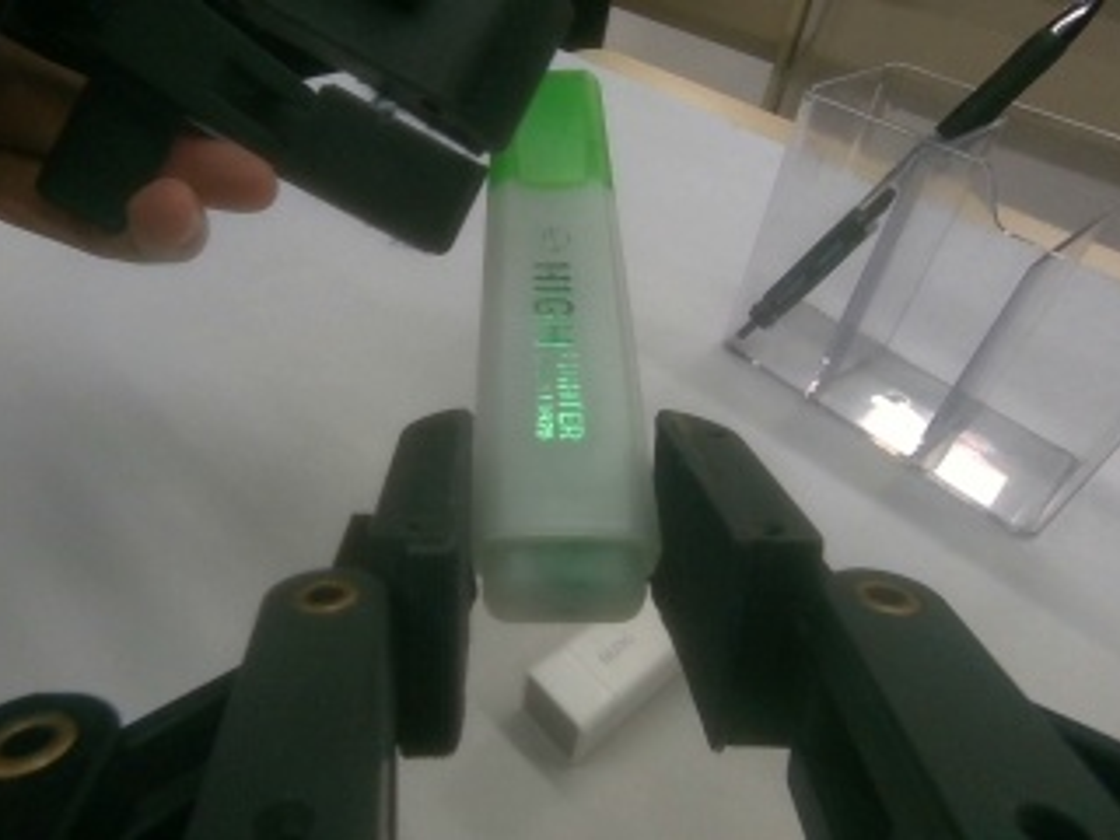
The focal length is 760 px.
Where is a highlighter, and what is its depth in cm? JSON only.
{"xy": [561, 495], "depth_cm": 8.2}
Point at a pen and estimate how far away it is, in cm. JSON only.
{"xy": [974, 113], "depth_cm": 24.4}
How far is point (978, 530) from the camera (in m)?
0.24
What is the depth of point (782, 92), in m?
1.66
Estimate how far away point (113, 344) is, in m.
0.28
